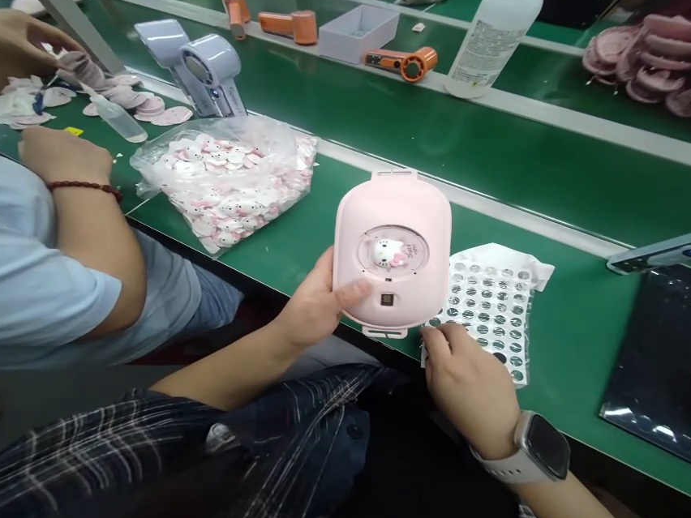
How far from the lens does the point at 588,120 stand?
55.1 cm

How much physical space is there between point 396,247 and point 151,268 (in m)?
0.418

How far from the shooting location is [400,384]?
42.9cm

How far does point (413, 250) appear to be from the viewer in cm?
20.4

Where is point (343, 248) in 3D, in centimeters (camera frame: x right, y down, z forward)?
(-0.2, -1.2, 21.8)

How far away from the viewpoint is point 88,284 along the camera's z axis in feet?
0.760

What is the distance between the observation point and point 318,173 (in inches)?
16.76

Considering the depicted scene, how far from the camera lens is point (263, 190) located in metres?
0.336

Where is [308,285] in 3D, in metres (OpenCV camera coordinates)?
(-0.033, 0.031, 0.220)

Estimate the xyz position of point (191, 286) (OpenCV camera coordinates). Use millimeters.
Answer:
(-283, 66, 455)

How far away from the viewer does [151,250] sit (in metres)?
0.434

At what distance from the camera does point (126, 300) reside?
277 mm

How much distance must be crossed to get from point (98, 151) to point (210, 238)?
214 millimetres

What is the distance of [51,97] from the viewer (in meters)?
0.459

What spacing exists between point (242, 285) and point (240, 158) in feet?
1.038
